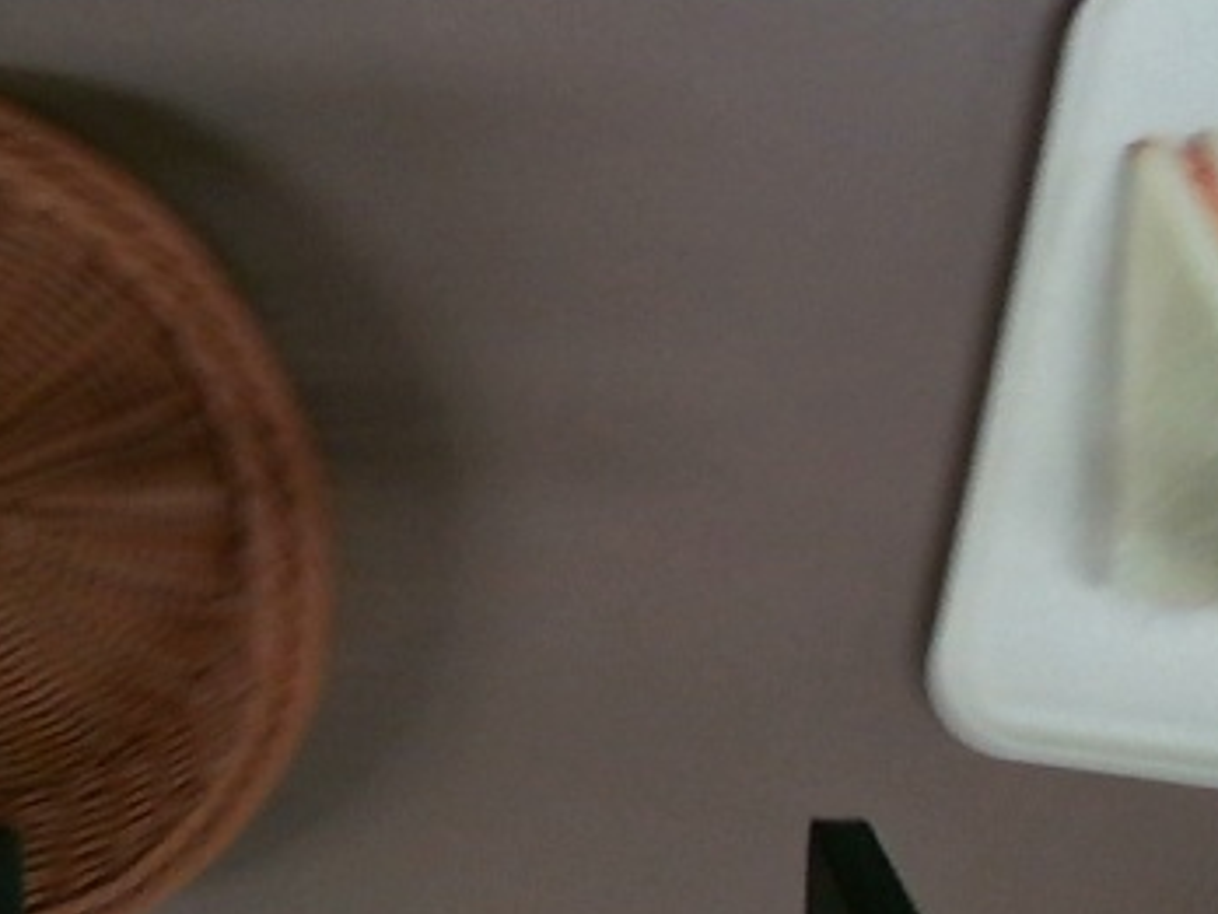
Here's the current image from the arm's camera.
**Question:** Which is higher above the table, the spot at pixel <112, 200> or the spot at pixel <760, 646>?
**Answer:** the spot at pixel <112, 200>

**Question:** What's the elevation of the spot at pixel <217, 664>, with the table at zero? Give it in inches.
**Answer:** 1.1 in

